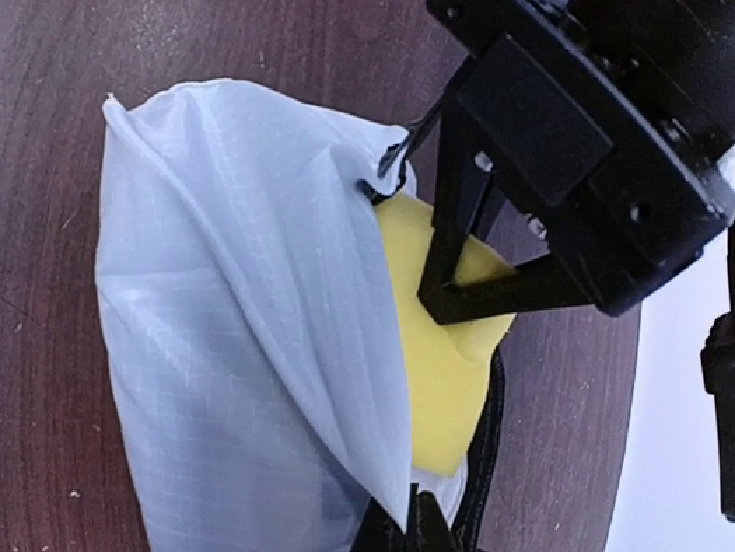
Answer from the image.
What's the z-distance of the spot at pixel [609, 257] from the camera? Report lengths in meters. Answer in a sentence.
The camera sees the spot at pixel [609, 257] at a depth of 0.070 meters.
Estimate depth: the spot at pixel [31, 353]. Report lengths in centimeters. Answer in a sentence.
The spot at pixel [31, 353] lies at roughly 13.8 centimeters from the camera.
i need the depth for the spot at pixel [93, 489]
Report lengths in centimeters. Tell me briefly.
The depth of the spot at pixel [93, 489] is 15.0 centimeters.
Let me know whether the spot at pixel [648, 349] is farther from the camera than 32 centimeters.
Yes
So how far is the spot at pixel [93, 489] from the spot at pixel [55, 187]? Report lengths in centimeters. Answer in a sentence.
The spot at pixel [55, 187] lies at a distance from the spot at pixel [93, 489] of about 11.3 centimeters.
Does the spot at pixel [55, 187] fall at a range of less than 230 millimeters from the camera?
Yes
